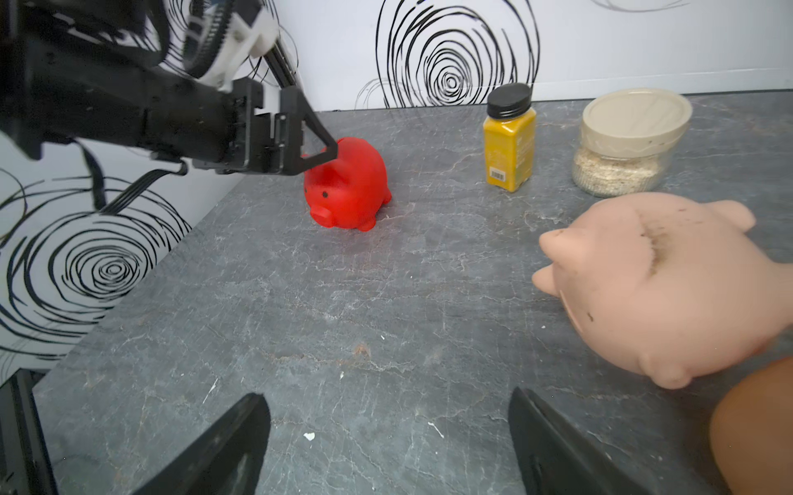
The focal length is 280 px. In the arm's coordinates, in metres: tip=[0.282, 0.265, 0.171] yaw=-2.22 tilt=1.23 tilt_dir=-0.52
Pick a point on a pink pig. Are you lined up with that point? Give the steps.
Pink pig: pixel (675, 298)
Where the gripper would land if lowered vertically: (458, 468)
Error right in the picture ≈ 0.137 m
Error up in the picture ≈ 0.055 m
Picture right, in the arm's axes = (cos(yaw), sin(yaw)) = (cos(-2.22), sin(-2.22)) = (-0.605, -0.797)
Picture up, in the arm's axes = (-sin(yaw), cos(yaw)) = (0.797, -0.605)
Move = error right · picture right + error up · picture up = 0.137 · (-0.605, -0.797) + 0.055 · (0.797, -0.605) = (-0.039, -0.142) m
Target = tip + move = (0.282, 0.265) + (-0.039, -0.142) = (0.243, 0.123) m
Distance to move = √((-0.039)² + (-0.142)²) = 0.147 m
Lined up (within 0.02 m)? 0.147 ≥ 0.02, so no
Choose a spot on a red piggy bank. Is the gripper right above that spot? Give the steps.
Red piggy bank: pixel (345, 188)
Where the gripper would land if lowered vertically: (458, 468)
Error right in the picture ≈ -0.081 m
Error up in the picture ≈ 0.242 m
Picture right, in the arm's axes = (cos(yaw), sin(yaw)) = (cos(-2.22), sin(-2.22)) = (-0.605, -0.797)
Picture up, in the arm's axes = (-sin(yaw), cos(yaw)) = (0.797, -0.605)
Move = error right · picture right + error up · picture up = -0.081 · (-0.605, -0.797) + 0.242 · (0.797, -0.605) = (0.242, -0.082) m
Target = tip + move = (0.282, 0.265) + (0.242, -0.082) = (0.524, 0.183) m
Distance to move = √(0.242² + (-0.082)²) = 0.256 m
Lined up (within 0.02 m)? 0.256 ≥ 0.02, so no
